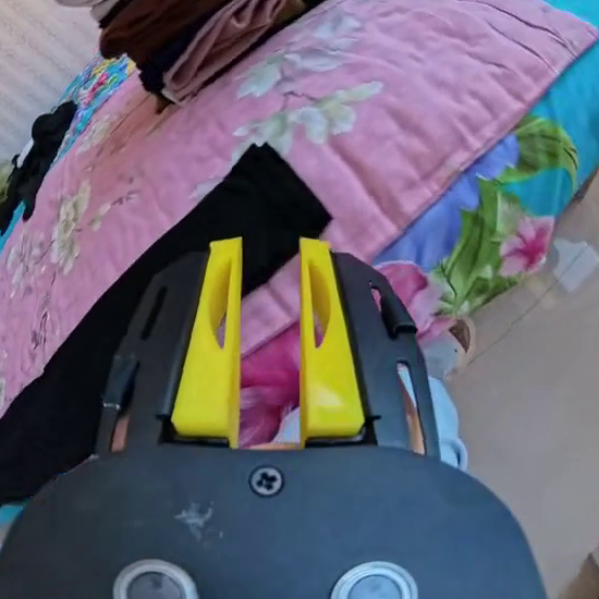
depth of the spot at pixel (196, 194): 33.2 cm
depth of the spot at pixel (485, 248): 24.0 cm
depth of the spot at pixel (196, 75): 39.0 cm
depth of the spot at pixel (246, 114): 33.5 cm
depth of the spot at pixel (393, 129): 23.5 cm
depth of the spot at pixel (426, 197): 22.3 cm
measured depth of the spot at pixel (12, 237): 73.3 cm
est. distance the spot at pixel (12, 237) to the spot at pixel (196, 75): 89.1 cm
